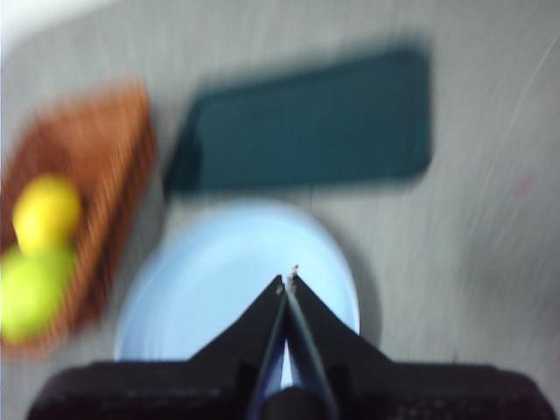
the brown wicker basket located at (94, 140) from gripper fingertips (mm): 440
fingertip plane to the lemon located at (47, 209) (mm): 257
fingertips → the light blue plate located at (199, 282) (mm): 235
the lemon located at (47, 209) side-to-side offset from the fingertips (mm): 234 to the left
